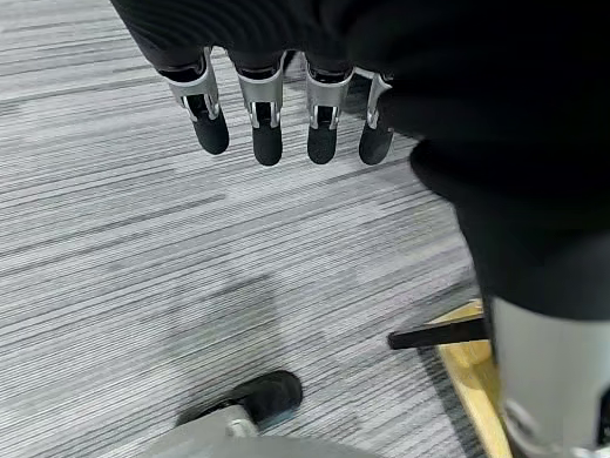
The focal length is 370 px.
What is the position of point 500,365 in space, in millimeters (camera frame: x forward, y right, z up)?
(80, 41, -29)

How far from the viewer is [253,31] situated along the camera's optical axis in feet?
0.246

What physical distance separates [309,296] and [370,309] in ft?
0.334

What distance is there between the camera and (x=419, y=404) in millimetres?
558

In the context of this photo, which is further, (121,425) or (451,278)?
(451,278)

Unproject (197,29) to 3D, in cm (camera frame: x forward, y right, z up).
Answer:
(7.8, -2.3, 4.3)

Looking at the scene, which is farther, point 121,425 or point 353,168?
point 353,168

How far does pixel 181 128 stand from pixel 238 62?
22.06 inches

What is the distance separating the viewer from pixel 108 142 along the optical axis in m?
0.592

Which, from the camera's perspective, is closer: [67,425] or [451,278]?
[67,425]

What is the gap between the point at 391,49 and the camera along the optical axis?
0.174 ft

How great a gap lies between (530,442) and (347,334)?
1.677 feet

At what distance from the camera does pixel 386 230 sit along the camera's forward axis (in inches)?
25.38

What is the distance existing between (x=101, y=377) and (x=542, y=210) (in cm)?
57.1

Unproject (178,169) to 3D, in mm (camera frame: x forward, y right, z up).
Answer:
(601, -210, 99)

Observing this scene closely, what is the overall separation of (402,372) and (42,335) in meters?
0.521

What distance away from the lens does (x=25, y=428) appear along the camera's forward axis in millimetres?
450

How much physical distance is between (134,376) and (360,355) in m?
0.328

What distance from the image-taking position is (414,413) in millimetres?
552

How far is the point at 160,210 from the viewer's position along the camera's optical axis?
0.573 metres

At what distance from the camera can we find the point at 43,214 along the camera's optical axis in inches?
21.06
